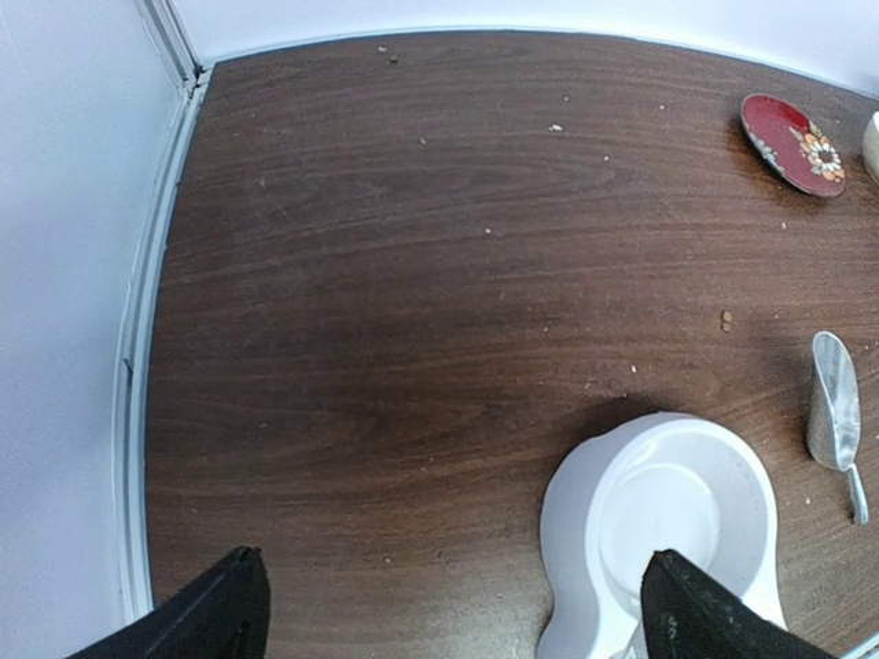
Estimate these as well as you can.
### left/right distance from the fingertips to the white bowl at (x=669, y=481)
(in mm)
right 145 mm

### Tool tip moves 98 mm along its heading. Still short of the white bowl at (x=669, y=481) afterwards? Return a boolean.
true

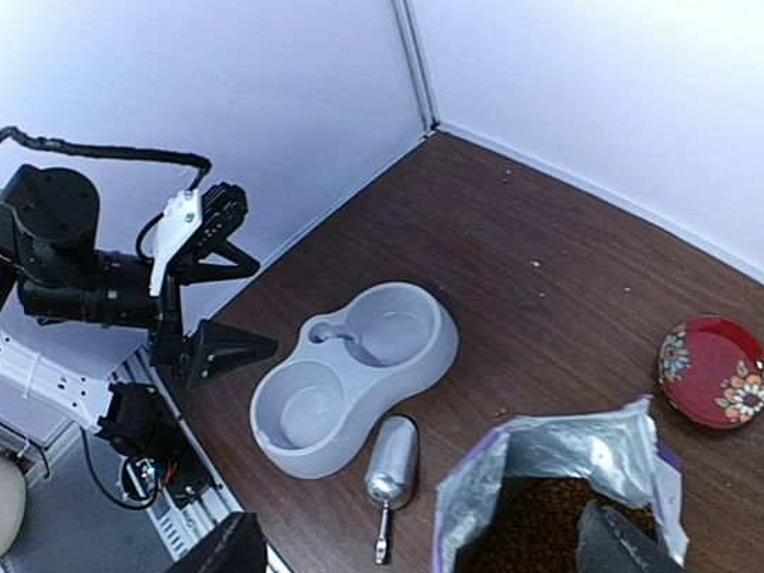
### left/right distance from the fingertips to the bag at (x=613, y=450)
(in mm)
right 121 mm

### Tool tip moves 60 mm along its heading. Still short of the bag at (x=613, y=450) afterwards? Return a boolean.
true

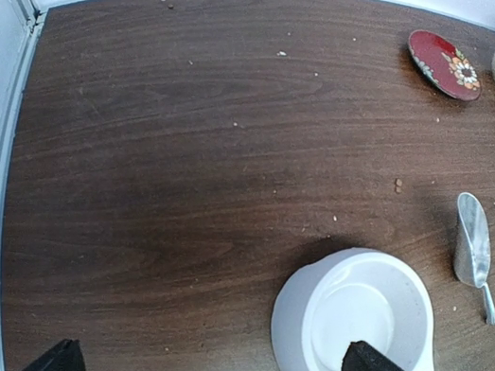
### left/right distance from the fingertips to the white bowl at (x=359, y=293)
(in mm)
right 145 mm

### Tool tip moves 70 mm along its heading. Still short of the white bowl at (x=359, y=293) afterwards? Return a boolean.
true

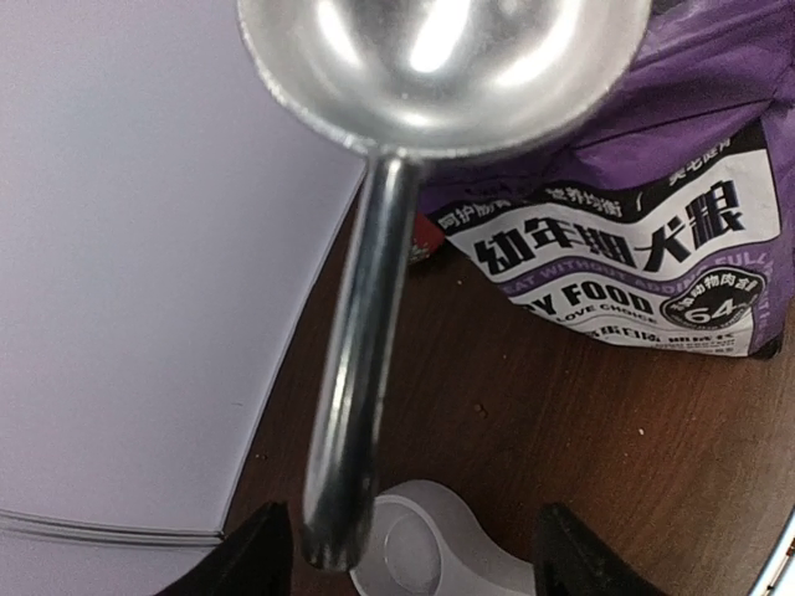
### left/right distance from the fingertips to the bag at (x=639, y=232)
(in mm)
right 86 mm

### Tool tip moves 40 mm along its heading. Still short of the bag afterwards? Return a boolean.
true

